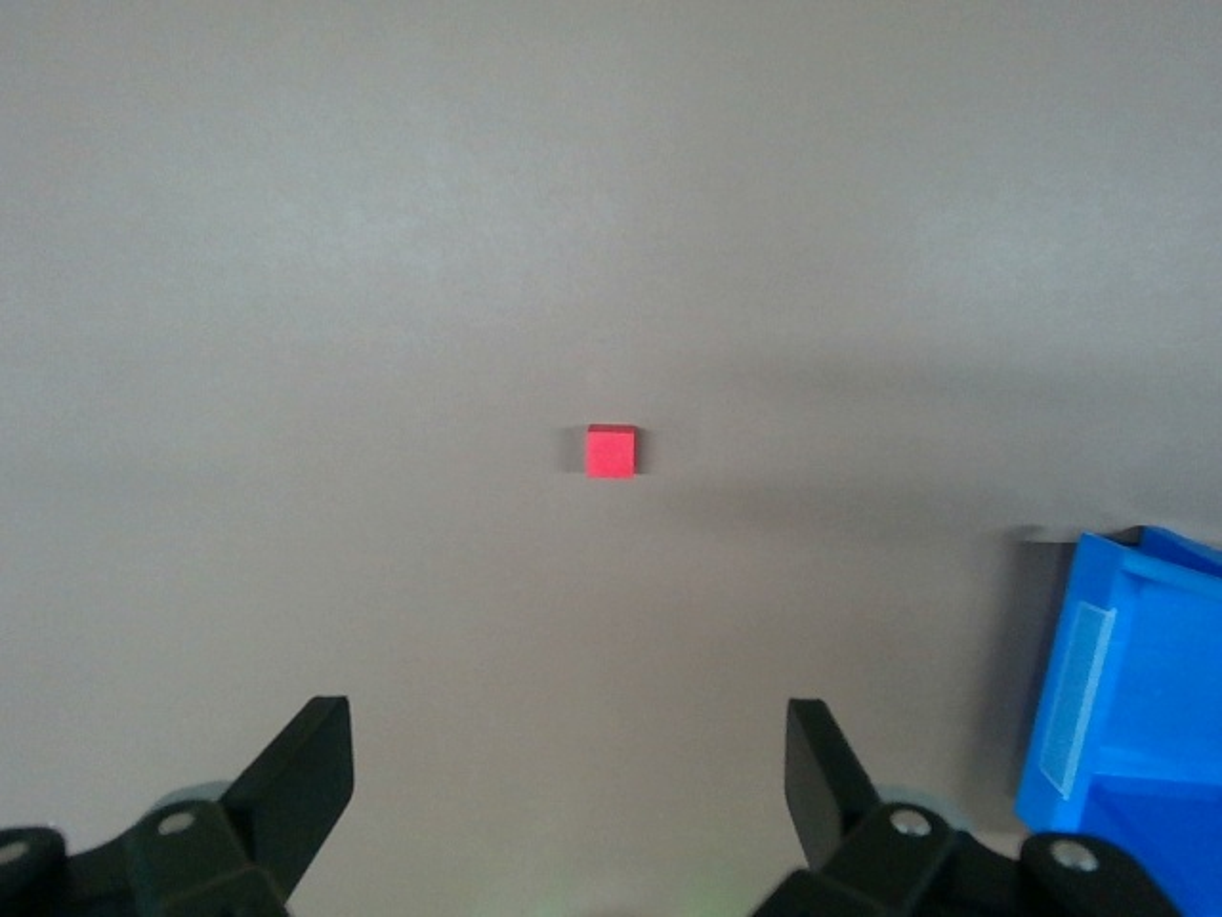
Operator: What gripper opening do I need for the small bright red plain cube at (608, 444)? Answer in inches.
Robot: 1.4
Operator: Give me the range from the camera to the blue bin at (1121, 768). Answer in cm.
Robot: 61.6
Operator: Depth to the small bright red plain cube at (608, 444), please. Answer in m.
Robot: 0.550
